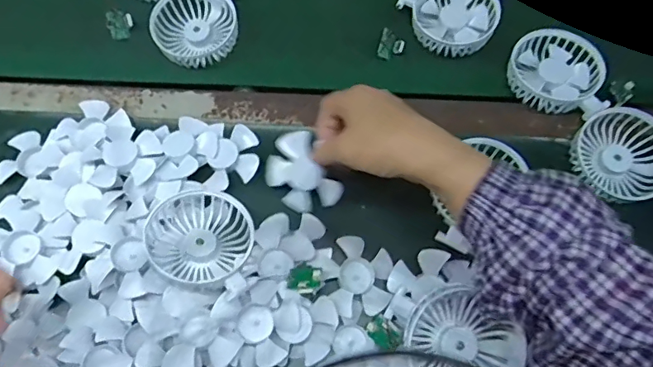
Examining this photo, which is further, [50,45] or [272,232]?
[50,45]

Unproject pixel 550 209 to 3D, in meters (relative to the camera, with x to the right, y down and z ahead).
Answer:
(0.133, 0.015, 0.296)

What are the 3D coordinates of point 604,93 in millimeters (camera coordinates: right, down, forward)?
(275, -89, 496)

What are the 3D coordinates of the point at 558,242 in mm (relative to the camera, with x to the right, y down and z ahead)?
(134, 34, 289)

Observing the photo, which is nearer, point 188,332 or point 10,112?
point 188,332

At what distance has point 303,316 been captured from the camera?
1.376ft

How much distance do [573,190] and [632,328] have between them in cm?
8.4

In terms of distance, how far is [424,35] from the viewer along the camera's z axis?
0.540 m

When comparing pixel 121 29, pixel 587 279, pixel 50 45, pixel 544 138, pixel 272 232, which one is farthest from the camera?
pixel 50 45

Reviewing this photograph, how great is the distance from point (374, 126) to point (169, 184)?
8.34 inches

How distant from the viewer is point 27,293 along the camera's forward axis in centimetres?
44.5

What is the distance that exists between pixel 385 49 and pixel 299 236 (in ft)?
0.749

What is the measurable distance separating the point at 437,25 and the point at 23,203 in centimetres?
45.2

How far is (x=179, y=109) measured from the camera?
0.521 metres

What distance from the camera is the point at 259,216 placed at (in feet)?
1.538

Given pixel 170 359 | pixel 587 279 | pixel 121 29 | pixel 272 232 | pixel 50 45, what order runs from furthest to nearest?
pixel 50 45
pixel 121 29
pixel 272 232
pixel 170 359
pixel 587 279

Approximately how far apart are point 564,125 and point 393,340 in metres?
0.281

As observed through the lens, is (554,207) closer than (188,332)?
Yes

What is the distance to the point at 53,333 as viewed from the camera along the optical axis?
413 mm

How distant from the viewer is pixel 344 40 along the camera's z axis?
0.558 m

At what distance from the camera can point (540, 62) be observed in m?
0.523

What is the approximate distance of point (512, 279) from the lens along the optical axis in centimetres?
30.1

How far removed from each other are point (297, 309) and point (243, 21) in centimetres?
34.1
